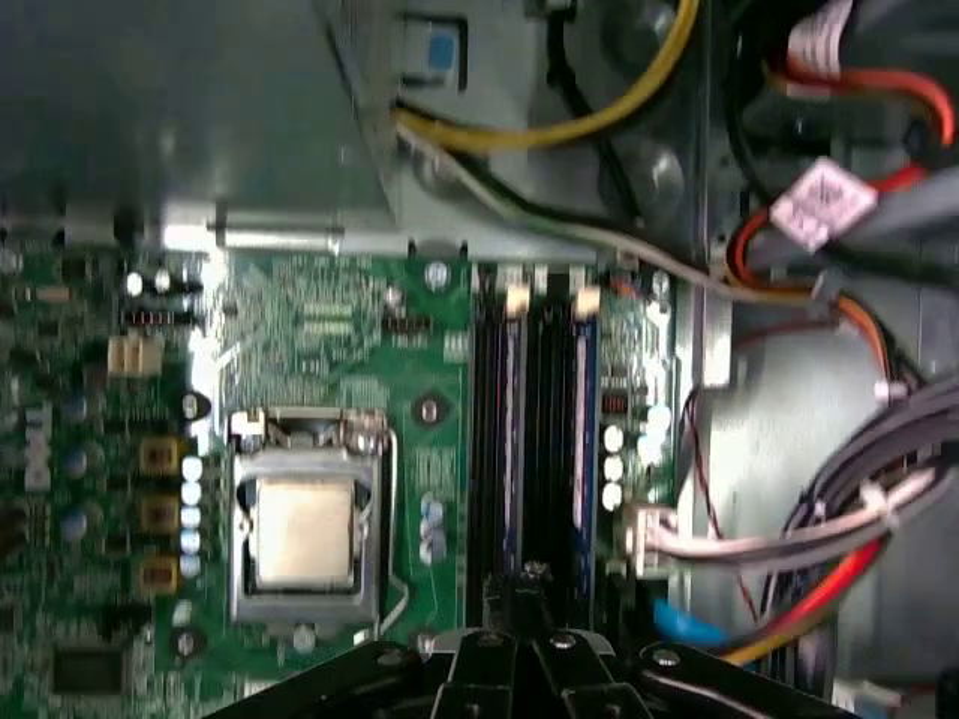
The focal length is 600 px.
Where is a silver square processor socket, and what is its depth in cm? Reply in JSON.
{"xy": [304, 516], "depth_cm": 18.3}
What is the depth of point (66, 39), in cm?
8.0
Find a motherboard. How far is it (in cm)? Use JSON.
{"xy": [277, 457], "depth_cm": 18.3}
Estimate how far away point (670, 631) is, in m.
0.17
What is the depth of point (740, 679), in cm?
9.3
